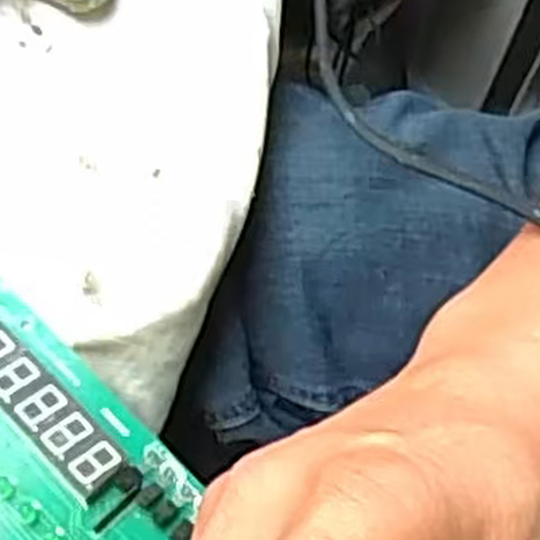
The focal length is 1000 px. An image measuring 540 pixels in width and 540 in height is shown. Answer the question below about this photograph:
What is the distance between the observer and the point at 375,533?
0.582 ft

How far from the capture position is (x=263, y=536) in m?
0.19

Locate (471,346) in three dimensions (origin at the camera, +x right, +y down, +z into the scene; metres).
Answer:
(0.049, 0.019, 0.245)

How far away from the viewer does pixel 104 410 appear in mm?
327

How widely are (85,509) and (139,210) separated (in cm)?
11.0

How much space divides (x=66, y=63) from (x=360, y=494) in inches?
9.77

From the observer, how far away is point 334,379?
16.96 inches

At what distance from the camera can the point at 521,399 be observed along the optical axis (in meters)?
0.22

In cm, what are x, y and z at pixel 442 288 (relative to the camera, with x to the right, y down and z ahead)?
(7.2, 0.8, 42.0)

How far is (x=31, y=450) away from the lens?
316mm

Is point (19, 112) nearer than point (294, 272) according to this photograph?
Yes

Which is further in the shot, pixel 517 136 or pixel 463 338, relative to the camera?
pixel 517 136

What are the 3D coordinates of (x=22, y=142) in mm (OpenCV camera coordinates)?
(-91, -47, 361)

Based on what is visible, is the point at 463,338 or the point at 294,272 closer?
the point at 463,338

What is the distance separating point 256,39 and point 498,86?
701 millimetres

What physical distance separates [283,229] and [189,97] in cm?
7.0

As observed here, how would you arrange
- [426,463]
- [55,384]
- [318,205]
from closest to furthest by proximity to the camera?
[426,463], [55,384], [318,205]

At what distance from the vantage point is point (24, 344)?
329mm

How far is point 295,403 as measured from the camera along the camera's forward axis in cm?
43.6

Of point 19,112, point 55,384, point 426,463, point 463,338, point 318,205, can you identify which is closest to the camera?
point 426,463

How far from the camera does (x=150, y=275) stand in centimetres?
35.8

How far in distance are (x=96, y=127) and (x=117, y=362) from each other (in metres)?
0.09

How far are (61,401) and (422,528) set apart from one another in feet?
0.54
